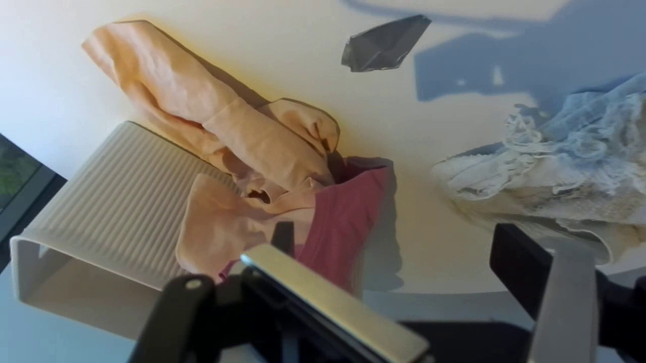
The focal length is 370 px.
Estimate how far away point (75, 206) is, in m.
0.341
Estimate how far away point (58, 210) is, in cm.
33.1
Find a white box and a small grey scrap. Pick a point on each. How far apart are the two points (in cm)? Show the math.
White box: at (116, 202), depth ≈ 36.6 cm
Small grey scrap: at (386, 44), depth ≈ 28.7 cm
Gap in the image plane ≈ 28.3 cm
Depth gap = 36.6 - 28.7 = 7.9 cm
Straight-line distance = √(gap in the image plane² + depth gap²) = √(28.3² + 7.9²) = 29.4 cm
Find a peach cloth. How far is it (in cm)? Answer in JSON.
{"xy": [262, 135], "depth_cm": 32.8}
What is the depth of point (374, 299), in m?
0.698
